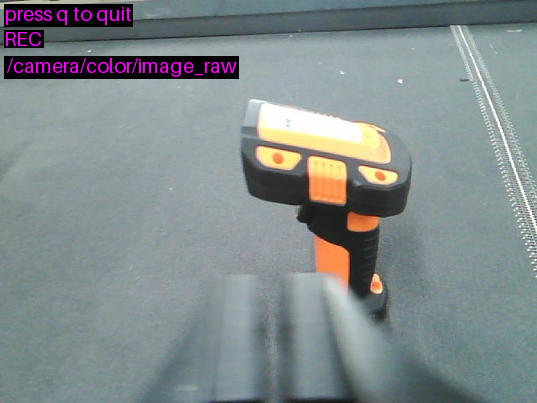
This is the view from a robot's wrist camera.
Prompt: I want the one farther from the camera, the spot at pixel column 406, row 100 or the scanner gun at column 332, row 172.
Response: spot at pixel column 406, row 100

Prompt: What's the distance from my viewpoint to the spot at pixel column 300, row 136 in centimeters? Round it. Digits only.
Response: 24

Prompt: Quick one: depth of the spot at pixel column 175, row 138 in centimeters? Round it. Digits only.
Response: 59

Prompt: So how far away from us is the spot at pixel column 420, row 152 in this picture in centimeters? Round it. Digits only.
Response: 50

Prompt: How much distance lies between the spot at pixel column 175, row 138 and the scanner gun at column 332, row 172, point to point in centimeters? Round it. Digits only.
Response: 40

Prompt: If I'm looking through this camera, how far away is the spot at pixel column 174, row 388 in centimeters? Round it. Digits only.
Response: 7

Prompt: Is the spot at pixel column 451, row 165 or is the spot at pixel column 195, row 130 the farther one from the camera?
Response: spot at pixel column 195, row 130

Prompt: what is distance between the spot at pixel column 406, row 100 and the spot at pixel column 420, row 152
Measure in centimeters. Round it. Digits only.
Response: 12

